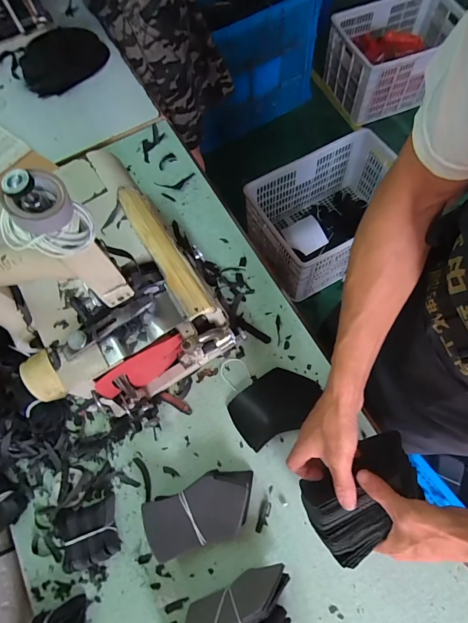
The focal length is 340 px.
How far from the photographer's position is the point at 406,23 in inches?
60.87

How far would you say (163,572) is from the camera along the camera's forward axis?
0.457 m

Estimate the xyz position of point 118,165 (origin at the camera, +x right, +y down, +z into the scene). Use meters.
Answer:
(-0.178, -0.228, 0.564)

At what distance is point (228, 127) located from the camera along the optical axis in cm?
154.7

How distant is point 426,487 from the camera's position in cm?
90.6

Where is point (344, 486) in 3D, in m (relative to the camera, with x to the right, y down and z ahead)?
(0.125, 0.198, 0.366)

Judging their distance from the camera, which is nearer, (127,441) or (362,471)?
(362,471)

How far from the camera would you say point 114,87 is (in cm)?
80.2

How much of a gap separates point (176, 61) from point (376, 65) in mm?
924

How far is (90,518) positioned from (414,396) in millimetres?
486

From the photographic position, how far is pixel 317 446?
1.279 feet

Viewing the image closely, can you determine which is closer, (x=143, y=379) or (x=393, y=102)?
(x=143, y=379)

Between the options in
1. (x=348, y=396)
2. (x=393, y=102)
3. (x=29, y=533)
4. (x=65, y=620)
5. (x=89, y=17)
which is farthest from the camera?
(x=393, y=102)

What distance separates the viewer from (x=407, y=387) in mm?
481

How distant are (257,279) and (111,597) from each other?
1.684 ft

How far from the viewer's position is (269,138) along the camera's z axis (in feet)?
5.541

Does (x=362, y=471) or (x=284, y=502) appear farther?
(x=284, y=502)

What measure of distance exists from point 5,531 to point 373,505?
0.507 m

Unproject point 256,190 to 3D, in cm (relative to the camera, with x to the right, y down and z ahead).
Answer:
(9.2, -44.7, 129.4)

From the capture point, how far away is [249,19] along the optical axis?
1.264 metres

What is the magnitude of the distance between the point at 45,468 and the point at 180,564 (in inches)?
9.71

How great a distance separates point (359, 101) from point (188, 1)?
94.3 centimetres

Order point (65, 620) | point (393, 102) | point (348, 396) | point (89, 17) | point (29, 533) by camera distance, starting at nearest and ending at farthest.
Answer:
point (348, 396), point (65, 620), point (29, 533), point (89, 17), point (393, 102)
